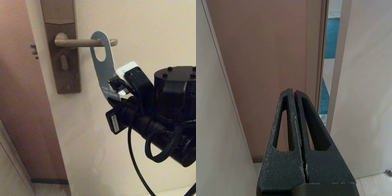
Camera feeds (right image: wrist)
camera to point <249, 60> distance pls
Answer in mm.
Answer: Its depth is about 771 millimetres.
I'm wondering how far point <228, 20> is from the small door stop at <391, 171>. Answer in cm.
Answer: ~94.6 centimetres
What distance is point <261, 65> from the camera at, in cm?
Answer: That's 79.1 centimetres.
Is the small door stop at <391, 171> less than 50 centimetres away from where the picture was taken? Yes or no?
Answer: no
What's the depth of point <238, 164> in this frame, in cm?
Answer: It's roughly 70.4 centimetres from the lens.
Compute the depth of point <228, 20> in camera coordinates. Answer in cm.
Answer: Roughly 67.2 centimetres from the viewpoint.
